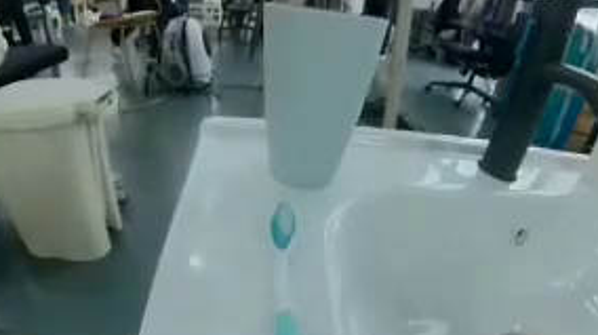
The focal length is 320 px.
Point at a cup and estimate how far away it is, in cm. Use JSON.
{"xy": [319, 53], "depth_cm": 17.3}
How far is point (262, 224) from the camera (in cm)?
20.6
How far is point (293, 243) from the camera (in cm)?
19.6
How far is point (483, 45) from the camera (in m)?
2.190
